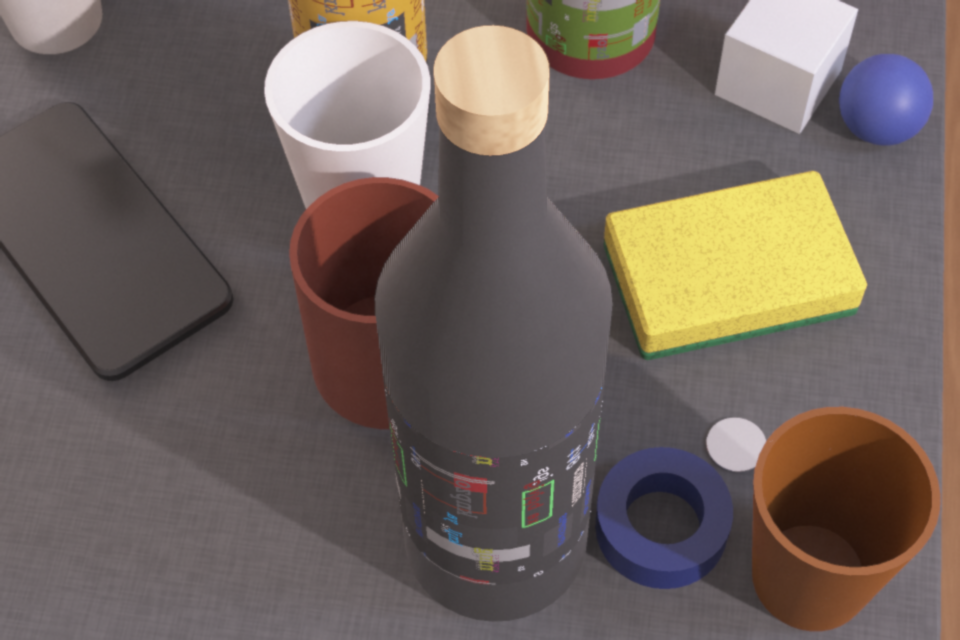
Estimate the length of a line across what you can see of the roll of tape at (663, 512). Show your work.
True span ~ 5.8 cm
Edges: (646, 586), (679, 450)
Apparent span = sqrt((679 - 646)**2 + (586 - 450)**2) = 140 px
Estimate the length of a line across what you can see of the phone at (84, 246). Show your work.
True span ~ 7.1 cm
Edges: (30, 287), (153, 194)
Apparent span = sqrt((153 - 30)**2 + (287 - 194)**2) = 154 px
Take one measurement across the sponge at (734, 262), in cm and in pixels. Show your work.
True span ~ 6.8 cm
Edges: (718, 191), (751, 337)
Apparent span = sqrt((751 - 718)**2 + (337 - 191)**2) = 150 px
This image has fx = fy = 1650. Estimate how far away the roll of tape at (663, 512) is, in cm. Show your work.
Depth = focal length * true span / apparent span = 1650 * 5.8 / 140 = 68.4 cm
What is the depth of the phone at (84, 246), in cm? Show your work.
Depth = focal length * true span / apparent span = 1650 * 7.1 / 154 = 76.1 cm
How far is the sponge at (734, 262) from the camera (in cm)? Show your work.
Depth = focal length * true span / apparent span = 1650 * 6.8 / 150 = 74.8 cm
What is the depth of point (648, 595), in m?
0.675
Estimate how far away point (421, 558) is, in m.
0.648
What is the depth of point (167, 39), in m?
0.829
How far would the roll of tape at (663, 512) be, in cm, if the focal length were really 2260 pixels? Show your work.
Depth = focal length * true span / apparent span = 2260 * 5.8 / 140 = 93.6 cm
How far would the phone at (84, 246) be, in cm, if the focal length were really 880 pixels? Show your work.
Depth = focal length * true span / apparent span = 880 * 7.1 / 154 = 40.6 cm
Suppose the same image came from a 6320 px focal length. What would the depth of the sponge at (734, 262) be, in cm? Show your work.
Depth = focal length * true span / apparent span = 6320 * 6.8 / 150 = 286.5 cm
